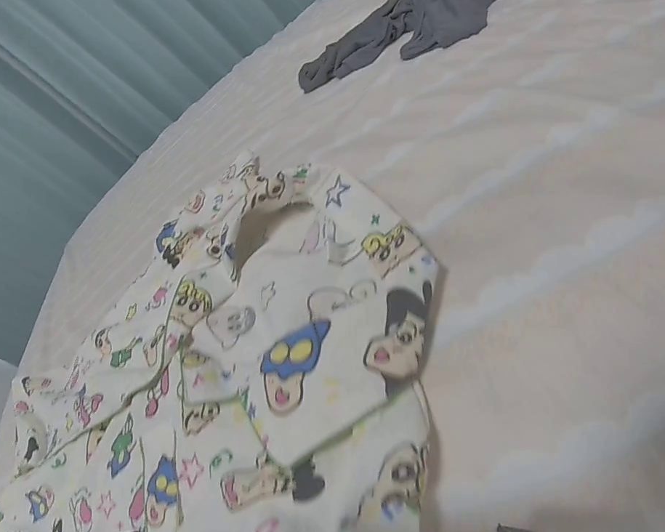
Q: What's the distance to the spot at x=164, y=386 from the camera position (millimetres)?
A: 276 mm
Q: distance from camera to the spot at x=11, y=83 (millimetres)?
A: 1129 mm
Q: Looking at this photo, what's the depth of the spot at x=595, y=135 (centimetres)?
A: 19.5 cm
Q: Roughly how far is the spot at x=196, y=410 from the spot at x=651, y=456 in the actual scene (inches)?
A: 9.9 in
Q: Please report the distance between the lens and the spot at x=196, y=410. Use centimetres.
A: 23.5 cm
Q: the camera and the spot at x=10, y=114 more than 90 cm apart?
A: yes
